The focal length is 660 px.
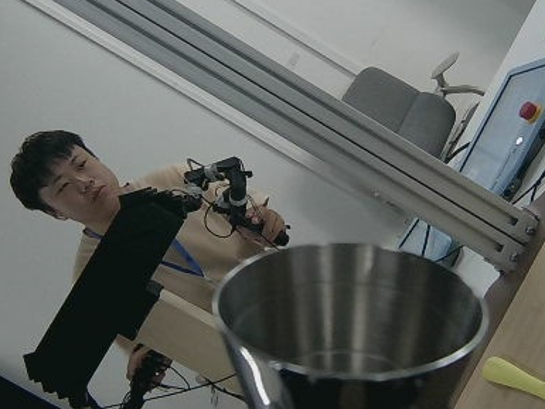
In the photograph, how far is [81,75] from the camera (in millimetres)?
2537

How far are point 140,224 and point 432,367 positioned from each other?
44.46 inches

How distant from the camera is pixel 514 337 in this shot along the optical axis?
0.599m

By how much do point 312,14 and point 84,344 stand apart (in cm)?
178.4

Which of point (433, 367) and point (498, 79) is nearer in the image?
point (433, 367)

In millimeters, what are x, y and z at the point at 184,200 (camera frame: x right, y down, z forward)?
(-176, -9, 1329)

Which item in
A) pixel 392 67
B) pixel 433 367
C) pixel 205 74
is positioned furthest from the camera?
pixel 392 67

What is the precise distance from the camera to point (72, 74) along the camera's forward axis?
253.2cm

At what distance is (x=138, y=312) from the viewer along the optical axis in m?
1.285

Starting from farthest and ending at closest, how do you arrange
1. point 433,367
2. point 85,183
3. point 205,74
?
point 85,183 > point 205,74 > point 433,367

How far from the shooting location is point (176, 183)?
1.869m

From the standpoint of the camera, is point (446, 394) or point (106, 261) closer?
point (446, 394)

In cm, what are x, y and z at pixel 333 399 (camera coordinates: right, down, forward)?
(1.7, 5.3, 18.2)

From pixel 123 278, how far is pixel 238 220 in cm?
26.0

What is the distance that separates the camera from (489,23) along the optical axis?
271.6cm

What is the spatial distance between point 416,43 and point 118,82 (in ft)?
4.010

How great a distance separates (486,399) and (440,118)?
6.615 feet

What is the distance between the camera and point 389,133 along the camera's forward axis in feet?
2.195

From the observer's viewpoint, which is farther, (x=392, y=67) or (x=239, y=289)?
(x=392, y=67)

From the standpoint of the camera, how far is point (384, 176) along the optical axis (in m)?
0.671

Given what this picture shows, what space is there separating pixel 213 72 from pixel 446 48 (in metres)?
2.260

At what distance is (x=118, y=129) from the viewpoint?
256.0 cm

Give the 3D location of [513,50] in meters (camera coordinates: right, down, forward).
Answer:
(0.518, -0.332, 1.388)
